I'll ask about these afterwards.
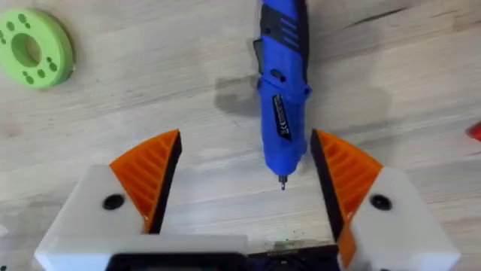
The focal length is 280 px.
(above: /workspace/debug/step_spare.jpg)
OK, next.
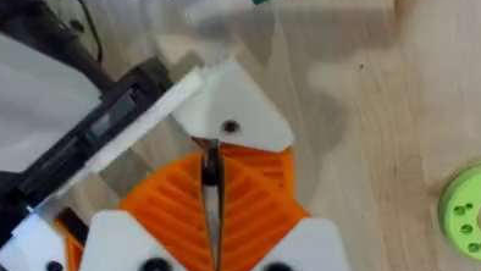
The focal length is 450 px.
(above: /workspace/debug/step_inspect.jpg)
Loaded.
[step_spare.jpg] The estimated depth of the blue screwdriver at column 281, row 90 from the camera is 274mm.
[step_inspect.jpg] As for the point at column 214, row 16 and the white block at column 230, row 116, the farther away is the point at column 214, row 16.
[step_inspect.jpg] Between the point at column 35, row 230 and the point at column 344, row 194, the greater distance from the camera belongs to the point at column 344, row 194.
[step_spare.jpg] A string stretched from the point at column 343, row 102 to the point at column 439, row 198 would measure 172mm.
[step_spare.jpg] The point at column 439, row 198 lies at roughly 337mm from the camera.
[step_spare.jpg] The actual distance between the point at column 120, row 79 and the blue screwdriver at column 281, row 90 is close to 199mm.
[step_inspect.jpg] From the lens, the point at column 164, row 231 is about 161mm away.
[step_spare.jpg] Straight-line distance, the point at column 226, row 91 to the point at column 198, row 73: 39mm.
